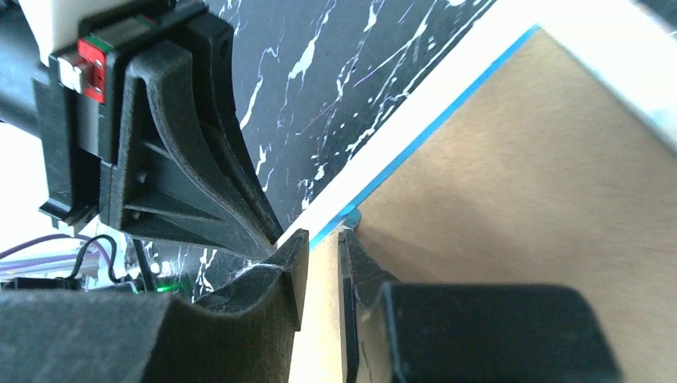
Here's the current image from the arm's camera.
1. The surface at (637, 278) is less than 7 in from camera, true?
yes
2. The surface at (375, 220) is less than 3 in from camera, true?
no
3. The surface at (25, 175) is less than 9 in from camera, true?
no
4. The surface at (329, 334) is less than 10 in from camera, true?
yes
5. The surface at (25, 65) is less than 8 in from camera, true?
yes
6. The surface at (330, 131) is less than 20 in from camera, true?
yes
